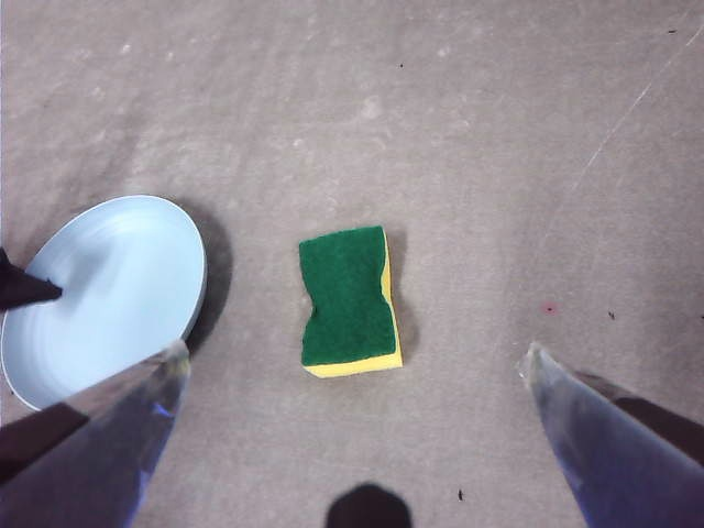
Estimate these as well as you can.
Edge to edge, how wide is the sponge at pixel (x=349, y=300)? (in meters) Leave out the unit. 0.057
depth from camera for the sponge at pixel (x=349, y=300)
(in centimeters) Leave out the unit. 34.5
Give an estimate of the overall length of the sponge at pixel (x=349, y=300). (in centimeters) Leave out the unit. 10.3
